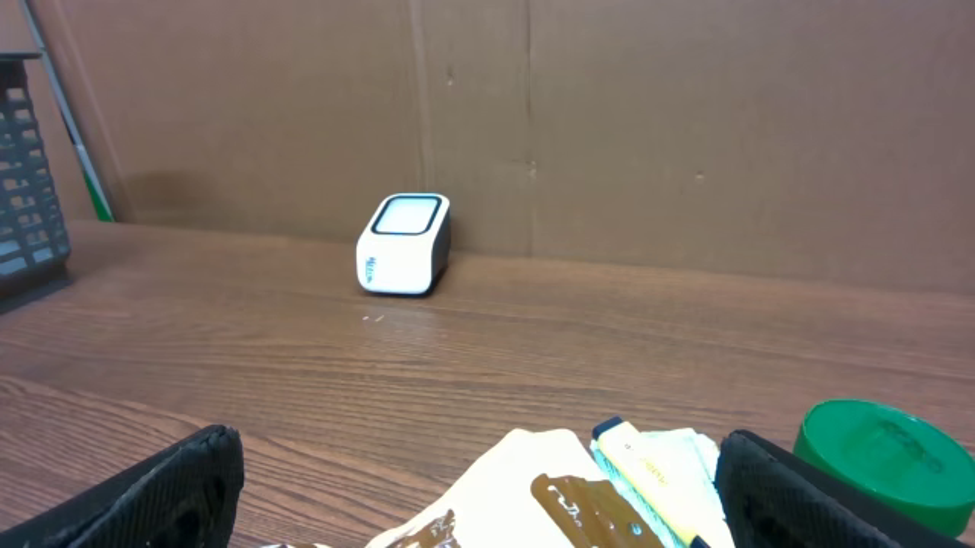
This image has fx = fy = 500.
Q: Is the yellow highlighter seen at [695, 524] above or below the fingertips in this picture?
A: The yellow highlighter seen at [695, 524] appears below the fingertips in the picture.
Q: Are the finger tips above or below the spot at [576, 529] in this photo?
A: The finger tips appear above the spot at [576, 529] in the photo.
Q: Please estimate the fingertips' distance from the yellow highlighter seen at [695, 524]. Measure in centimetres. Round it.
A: 21 cm away.
